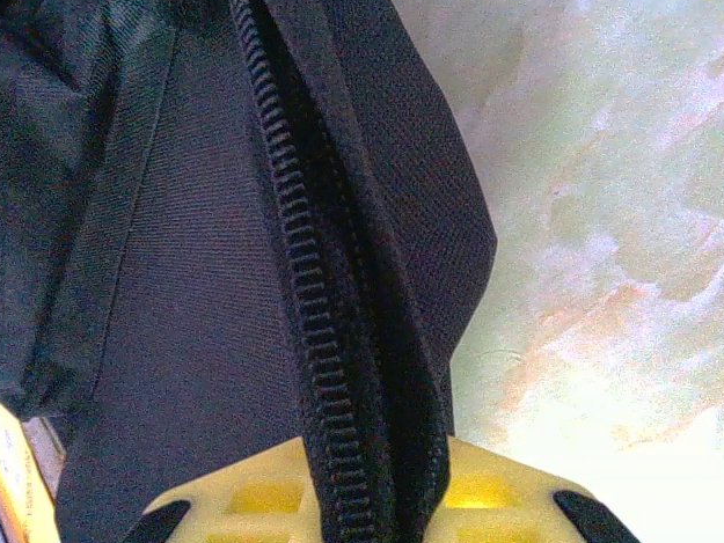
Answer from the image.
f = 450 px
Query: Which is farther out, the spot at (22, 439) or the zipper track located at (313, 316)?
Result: The spot at (22, 439)
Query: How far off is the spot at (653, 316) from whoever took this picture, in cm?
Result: 10.6 cm
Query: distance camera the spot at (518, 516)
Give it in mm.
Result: 59 mm
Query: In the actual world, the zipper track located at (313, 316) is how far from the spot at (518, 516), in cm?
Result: 3.9 cm
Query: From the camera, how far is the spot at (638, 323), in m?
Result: 0.108 m
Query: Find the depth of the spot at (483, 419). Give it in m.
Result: 0.135 m
